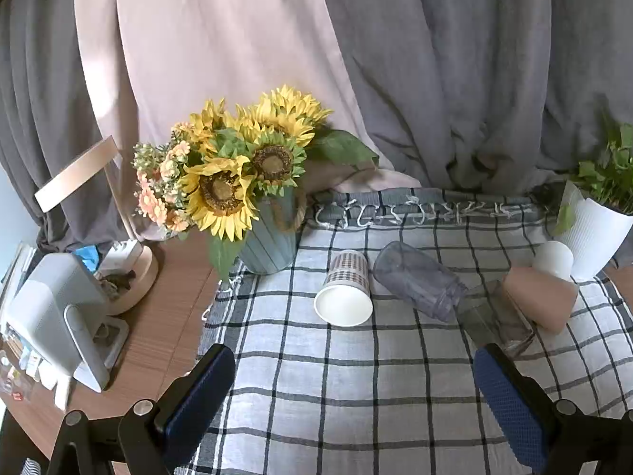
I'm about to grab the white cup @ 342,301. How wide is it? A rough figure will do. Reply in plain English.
Approximately 62 millimeters.
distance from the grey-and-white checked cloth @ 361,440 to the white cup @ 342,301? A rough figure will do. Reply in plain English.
~168 millimeters
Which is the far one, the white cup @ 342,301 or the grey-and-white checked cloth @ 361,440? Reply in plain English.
The farther one is the white cup.
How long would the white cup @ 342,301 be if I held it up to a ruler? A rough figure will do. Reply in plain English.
That's around 103 millimeters.
